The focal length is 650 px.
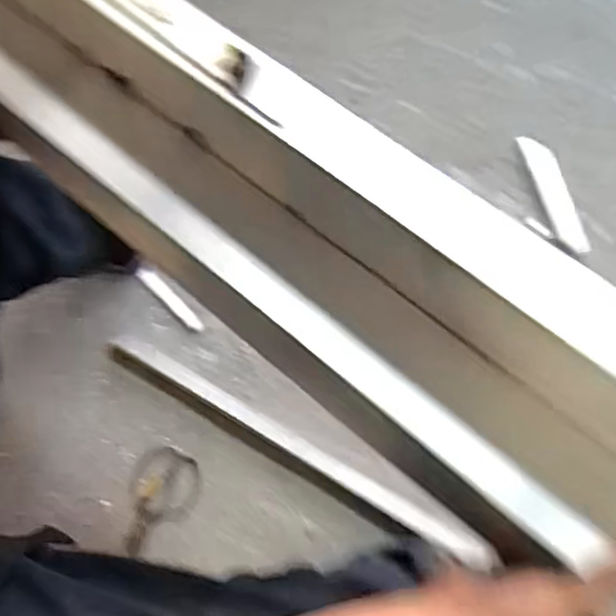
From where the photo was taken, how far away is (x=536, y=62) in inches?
57.20

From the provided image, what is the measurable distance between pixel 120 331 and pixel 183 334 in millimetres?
101

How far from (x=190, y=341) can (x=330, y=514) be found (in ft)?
1.128

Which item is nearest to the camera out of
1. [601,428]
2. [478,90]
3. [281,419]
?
[601,428]

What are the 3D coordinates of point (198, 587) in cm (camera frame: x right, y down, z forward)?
(-7.7, 19.8, 44.0)

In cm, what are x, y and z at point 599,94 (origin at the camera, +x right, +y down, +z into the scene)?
(57.0, -41.6, 141.8)

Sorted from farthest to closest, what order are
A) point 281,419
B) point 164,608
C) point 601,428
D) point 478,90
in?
point 478,90 → point 281,419 → point 601,428 → point 164,608

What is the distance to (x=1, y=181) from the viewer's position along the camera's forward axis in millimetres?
705

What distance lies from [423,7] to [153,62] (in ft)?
3.678

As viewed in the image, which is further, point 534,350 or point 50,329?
point 50,329

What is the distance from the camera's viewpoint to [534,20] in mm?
1484

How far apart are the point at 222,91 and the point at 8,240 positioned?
353mm

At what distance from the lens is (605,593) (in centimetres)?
40.9

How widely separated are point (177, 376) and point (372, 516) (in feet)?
1.169

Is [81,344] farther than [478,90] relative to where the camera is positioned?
No

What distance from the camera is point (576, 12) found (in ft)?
4.990

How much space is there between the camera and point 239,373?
3.272 ft

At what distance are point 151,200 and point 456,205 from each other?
0.775ft

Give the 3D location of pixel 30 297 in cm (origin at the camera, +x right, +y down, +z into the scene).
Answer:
(-44.8, -1.7, 101.8)

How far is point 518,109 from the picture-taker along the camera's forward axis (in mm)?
1423

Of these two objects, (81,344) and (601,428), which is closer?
(601,428)

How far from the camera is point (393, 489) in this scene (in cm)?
90.4

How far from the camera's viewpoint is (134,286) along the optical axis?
1.046 metres
